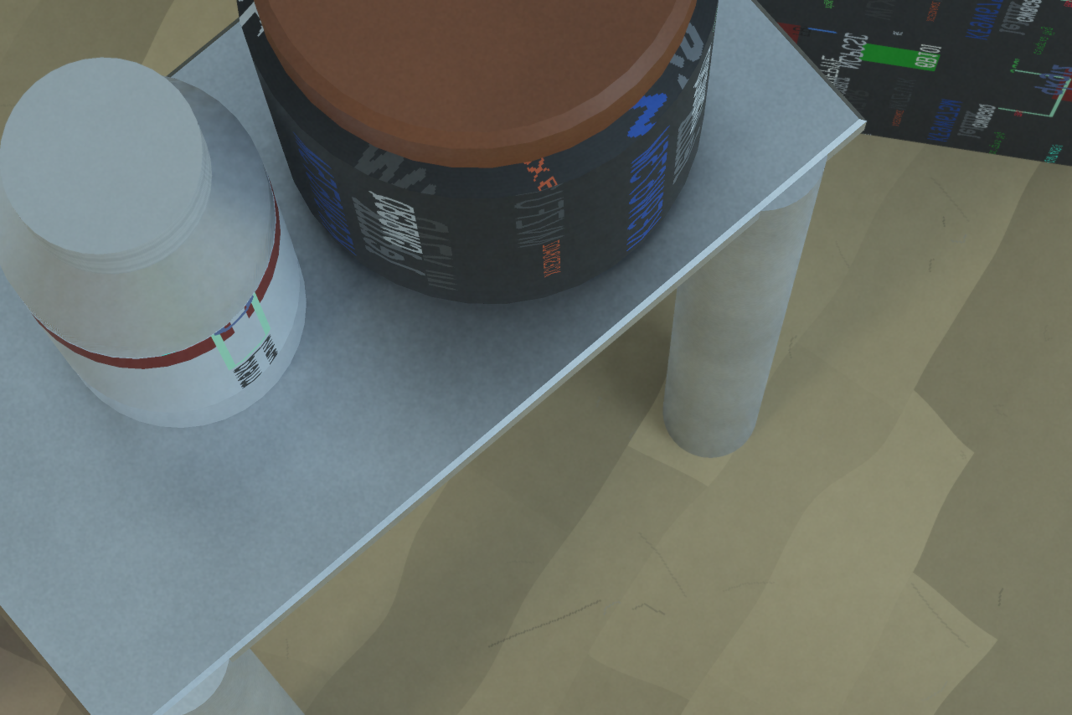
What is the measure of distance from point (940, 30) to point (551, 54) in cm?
28.7

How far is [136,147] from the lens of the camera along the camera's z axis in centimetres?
49.9

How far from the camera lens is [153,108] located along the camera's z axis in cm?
50.1

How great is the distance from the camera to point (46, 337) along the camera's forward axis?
59.9 cm

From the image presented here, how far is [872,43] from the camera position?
79.3 centimetres

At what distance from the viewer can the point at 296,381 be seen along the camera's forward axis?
59.7 cm

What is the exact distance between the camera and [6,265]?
52.6 cm

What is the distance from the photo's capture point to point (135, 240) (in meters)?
0.497

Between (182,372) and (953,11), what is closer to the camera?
(182,372)

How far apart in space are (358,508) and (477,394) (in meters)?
0.029

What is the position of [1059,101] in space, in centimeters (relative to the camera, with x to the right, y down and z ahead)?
(12.6, -6.1, 81.3)

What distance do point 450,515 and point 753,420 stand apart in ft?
0.267

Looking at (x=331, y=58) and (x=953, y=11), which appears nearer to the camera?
(x=331, y=58)

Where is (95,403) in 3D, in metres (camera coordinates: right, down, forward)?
(-0.078, 0.008, 0.596)

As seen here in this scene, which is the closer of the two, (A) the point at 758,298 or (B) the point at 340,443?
(B) the point at 340,443

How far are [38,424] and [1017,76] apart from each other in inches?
11.66

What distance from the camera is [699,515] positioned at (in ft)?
2.786
